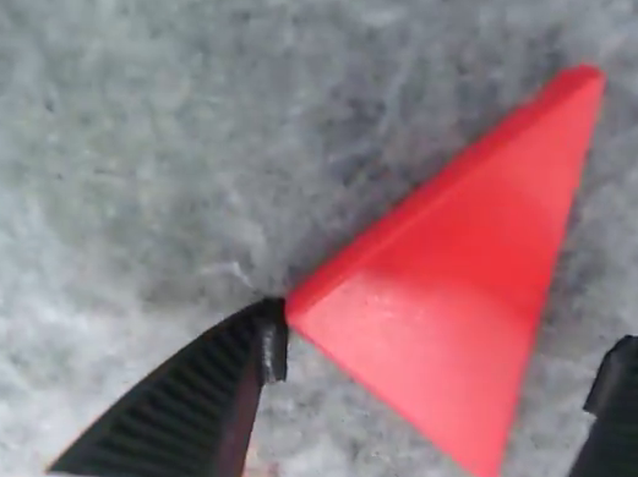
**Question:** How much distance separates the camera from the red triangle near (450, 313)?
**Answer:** 10.8 cm

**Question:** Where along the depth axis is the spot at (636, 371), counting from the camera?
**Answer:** 9.8 cm

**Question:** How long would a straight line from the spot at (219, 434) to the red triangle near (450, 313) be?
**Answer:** 4.8 cm

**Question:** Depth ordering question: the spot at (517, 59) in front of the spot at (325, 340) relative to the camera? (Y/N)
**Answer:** Y

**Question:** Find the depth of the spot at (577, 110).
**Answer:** 8.8 cm

